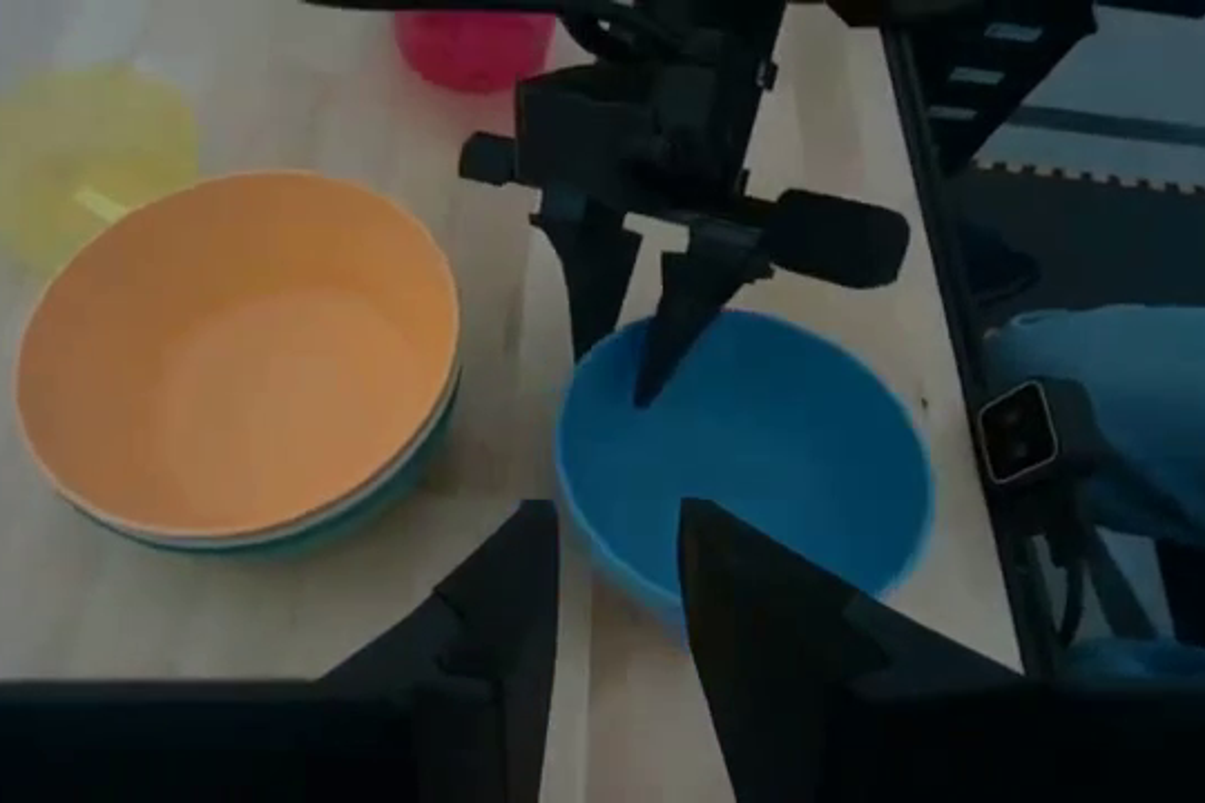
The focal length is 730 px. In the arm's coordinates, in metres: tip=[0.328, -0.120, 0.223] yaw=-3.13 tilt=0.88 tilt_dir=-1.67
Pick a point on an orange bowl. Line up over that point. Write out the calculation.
Orange bowl: at (235, 364)
Spot straight below the gripper: (516, 721)
Gap right in the image ≈ -0.138 m
Gap up in the image ≈ 0.148 m
Image right, in the arm's axes = (cos(yaw), sin(yaw)) = (cos(-3.13), sin(-3.13)) = (-1.000, -0.012)
Image up, in the arm's axes = (-sin(yaw), cos(yaw)) = (0.012, -1.000)
Move = gap right × image right + gap up × image up = -0.138 × (-1.000, -0.012) + 0.148 × (0.012, -1.000) = (0.140, -0.146) m
Target = tip + move = (0.328, -0.120) + (0.140, -0.146) = (0.468, -0.266) m
Distance to move = √(0.140² + (-0.146)²) = 0.202 m
Lined up before the move (within 0.02 m)? 0.202 ≥ 0.02, so no
